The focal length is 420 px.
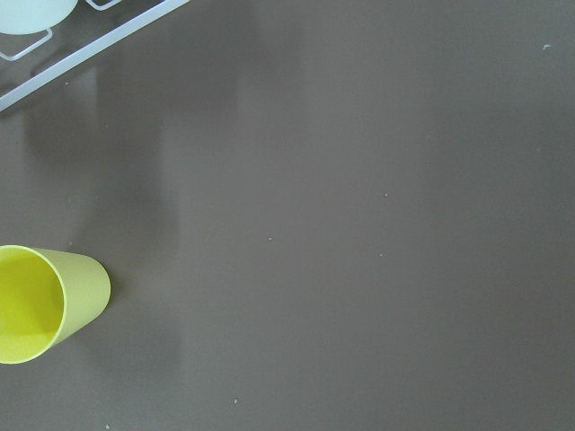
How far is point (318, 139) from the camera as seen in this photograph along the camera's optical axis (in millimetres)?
344

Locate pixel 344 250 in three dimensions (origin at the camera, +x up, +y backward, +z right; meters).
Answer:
(-0.027, -0.339, 0.046)

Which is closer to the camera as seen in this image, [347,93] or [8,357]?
[8,357]

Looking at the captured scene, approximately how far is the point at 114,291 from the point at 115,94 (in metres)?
0.166

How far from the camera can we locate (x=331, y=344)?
0.337 meters

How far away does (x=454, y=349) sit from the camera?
33.1 centimetres

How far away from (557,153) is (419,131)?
4.35 inches

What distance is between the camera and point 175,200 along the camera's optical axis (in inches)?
13.73

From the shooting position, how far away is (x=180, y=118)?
35.1cm

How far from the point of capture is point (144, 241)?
34.9cm

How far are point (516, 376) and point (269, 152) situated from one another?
0.872 ft

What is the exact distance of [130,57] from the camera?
35.6 centimetres

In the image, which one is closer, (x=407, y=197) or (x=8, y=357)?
(x=8, y=357)

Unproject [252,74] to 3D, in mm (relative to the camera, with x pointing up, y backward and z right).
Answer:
(120, -349, -29)

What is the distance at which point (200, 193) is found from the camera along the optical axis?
1.141 ft

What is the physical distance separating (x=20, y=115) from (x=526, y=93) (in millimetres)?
425

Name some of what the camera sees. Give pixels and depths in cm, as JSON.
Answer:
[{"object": "yellow cup", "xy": [46, 303], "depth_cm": 34.0}]
